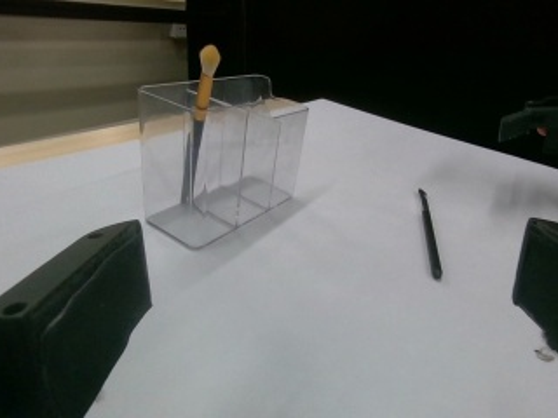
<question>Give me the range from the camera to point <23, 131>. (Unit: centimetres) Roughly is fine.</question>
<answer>Roughly 139 cm</answer>
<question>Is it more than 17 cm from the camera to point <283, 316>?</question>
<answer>Yes</answer>
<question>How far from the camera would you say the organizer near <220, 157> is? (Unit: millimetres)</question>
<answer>Roughly 248 mm</answer>
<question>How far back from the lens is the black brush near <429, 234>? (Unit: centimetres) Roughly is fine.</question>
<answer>Roughly 32 cm</answer>
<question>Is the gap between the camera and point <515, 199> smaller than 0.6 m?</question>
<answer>Yes</answer>
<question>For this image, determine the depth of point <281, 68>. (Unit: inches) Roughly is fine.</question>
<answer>Roughly 61 in</answer>
